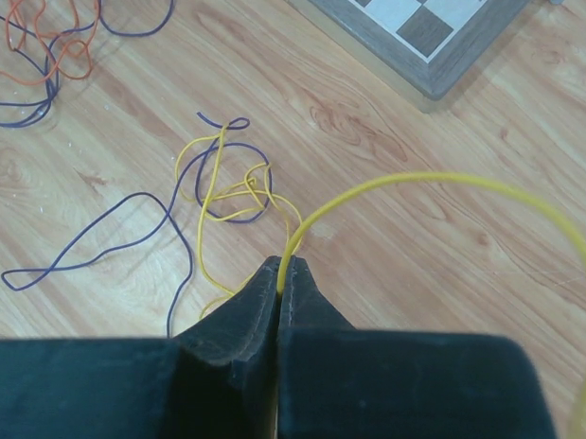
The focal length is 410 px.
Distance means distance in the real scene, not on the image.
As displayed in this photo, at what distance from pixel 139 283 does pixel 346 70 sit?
0.23 metres

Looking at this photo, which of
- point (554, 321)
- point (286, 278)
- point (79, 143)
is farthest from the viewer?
point (79, 143)

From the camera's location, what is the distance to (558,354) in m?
0.28

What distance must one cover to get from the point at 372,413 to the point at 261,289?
0.261 ft

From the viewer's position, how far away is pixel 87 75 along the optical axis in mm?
324

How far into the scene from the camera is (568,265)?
0.945 feet

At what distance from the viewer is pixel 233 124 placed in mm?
314

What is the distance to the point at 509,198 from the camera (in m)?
0.30

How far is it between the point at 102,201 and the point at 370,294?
211 millimetres

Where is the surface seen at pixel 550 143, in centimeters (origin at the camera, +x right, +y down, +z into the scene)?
(19.4, -5.8, 30.2)

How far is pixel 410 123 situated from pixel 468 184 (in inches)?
2.49

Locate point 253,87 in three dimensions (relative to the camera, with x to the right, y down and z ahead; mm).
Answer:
(-31, -103, 318)

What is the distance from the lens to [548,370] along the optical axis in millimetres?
278

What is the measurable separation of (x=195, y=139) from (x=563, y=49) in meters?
0.30

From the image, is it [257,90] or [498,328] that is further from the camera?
[257,90]

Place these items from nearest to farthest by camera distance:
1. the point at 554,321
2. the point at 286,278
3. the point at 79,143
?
the point at 286,278 < the point at 554,321 < the point at 79,143

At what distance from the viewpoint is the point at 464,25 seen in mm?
294

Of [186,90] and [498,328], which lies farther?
[186,90]

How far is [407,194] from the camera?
11.82 inches

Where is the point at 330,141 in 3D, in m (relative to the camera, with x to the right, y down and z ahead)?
(0.029, -0.059, 0.309)

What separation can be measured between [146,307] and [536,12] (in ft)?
1.24

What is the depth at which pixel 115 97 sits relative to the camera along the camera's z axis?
321mm
